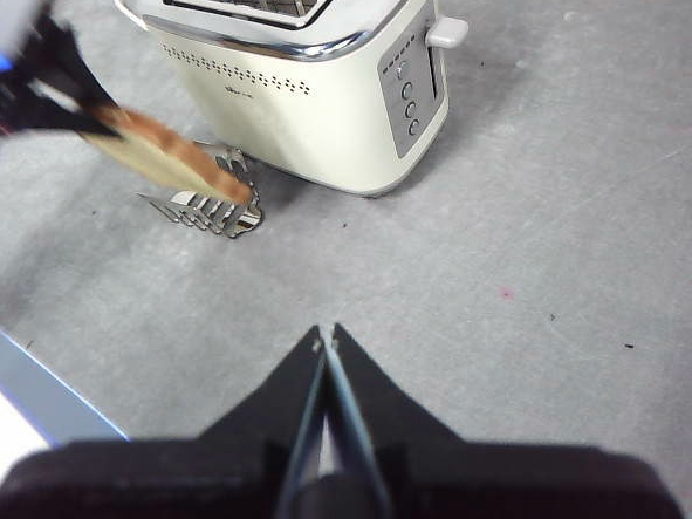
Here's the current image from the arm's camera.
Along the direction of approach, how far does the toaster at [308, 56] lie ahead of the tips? 28.2 cm
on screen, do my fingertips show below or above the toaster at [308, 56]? below
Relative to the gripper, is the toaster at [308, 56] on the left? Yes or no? yes
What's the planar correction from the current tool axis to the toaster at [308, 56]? left by 1.3 cm, up by 5.5 cm
